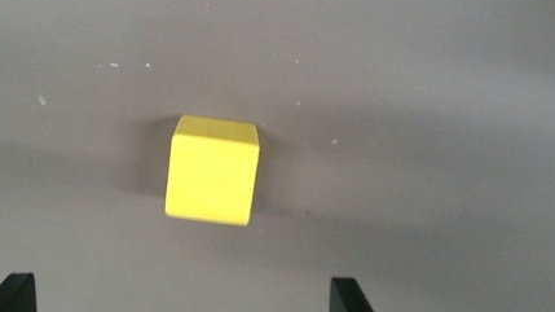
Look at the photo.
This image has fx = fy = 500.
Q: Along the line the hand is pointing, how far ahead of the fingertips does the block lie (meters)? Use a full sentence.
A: In the gripper's forward direction, the gap from the tips to the block measures 0.126 m.
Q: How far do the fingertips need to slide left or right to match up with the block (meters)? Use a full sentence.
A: Compared with the fingertips, the block sits off to the side by 0.008 m to the right.
